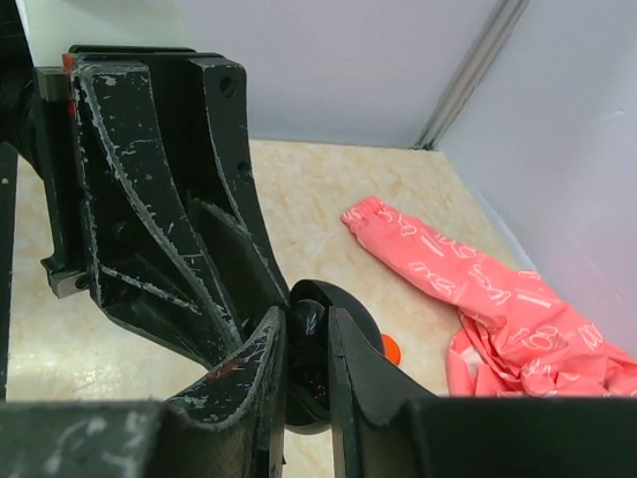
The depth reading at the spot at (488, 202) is 0.83 metres.
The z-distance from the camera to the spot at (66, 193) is 0.17 metres.
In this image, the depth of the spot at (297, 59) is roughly 0.72 metres.
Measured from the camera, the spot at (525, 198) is 0.76 metres away.
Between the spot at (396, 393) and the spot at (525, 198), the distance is 0.77 metres.
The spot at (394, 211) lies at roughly 0.67 metres from the camera.
